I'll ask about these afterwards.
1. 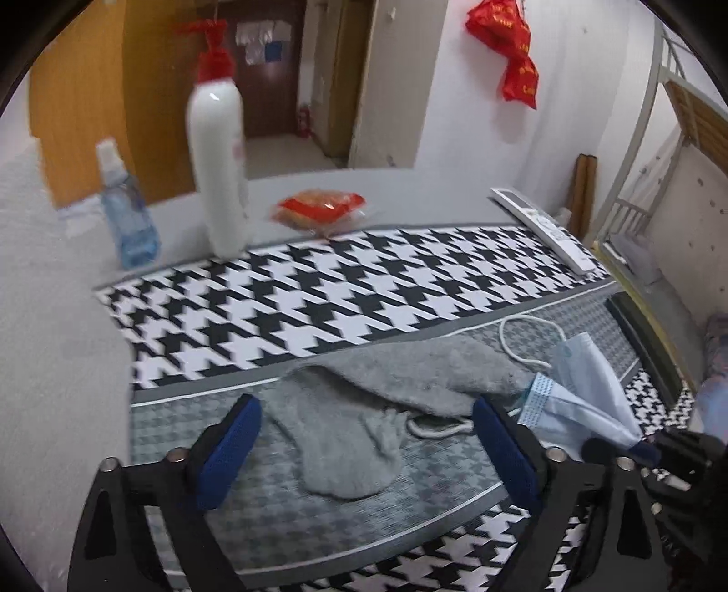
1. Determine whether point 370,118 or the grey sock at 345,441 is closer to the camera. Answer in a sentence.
Of point 370,118 and the grey sock at 345,441, the camera is closer to the grey sock at 345,441.
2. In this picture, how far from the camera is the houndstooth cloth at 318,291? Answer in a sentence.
The camera is separated from the houndstooth cloth at 318,291 by 8.0 inches.
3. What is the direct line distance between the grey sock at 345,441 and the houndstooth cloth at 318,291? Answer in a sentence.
The distance separating the grey sock at 345,441 and the houndstooth cloth at 318,291 is roughly 4.4 inches.
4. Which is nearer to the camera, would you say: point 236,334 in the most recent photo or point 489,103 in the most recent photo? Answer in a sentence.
Between point 236,334 in the most recent photo and point 489,103 in the most recent photo, the one closer to the camera is point 236,334 in the most recent photo.
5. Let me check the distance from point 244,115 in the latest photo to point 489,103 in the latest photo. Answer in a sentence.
A straight line from point 244,115 in the latest photo to point 489,103 in the latest photo would be 117.7 inches long.
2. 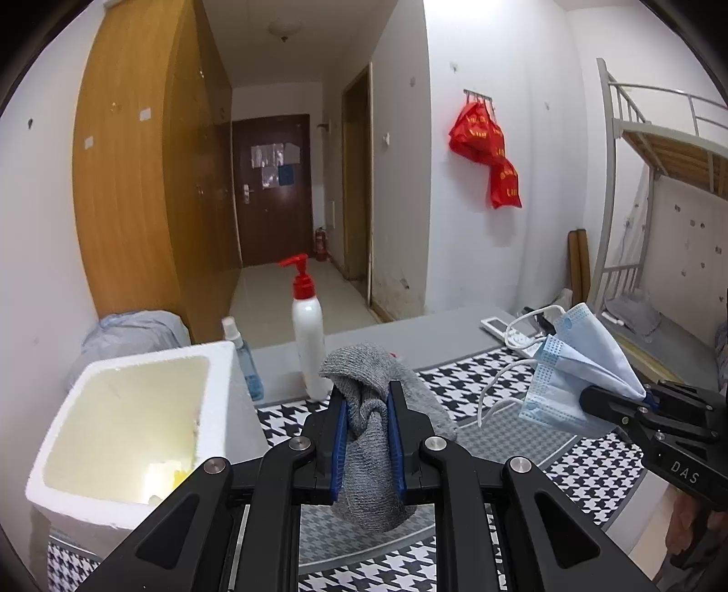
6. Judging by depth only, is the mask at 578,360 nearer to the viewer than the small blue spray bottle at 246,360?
yes
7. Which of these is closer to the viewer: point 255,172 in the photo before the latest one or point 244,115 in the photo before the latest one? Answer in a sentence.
Of point 244,115 in the photo before the latest one and point 255,172 in the photo before the latest one, the one nearer the lens is point 255,172 in the photo before the latest one.
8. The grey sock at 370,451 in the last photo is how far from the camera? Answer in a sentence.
The camera's distance to the grey sock at 370,451 in the last photo comes out to 4.0 inches.
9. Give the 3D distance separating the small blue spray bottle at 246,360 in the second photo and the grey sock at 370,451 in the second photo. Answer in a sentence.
The actual distance between the small blue spray bottle at 246,360 in the second photo and the grey sock at 370,451 in the second photo is close to 12.3 inches.
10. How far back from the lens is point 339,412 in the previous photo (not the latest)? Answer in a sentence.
The z-distance from the camera to point 339,412 in the previous photo (not the latest) is 5.8 inches.
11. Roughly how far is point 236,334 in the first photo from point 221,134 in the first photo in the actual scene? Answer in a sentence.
Point 236,334 in the first photo and point 221,134 in the first photo sit about 5.5 inches from each other.
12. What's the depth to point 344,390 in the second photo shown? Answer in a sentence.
The camera's distance to point 344,390 in the second photo shown comes out to 4.2 inches.
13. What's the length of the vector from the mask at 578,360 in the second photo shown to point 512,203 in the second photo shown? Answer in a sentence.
The real-world distance between the mask at 578,360 in the second photo shown and point 512,203 in the second photo shown is approximately 60.4 inches.
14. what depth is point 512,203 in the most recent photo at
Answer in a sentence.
The picture puts point 512,203 in the most recent photo at a depth of 52.7 inches.
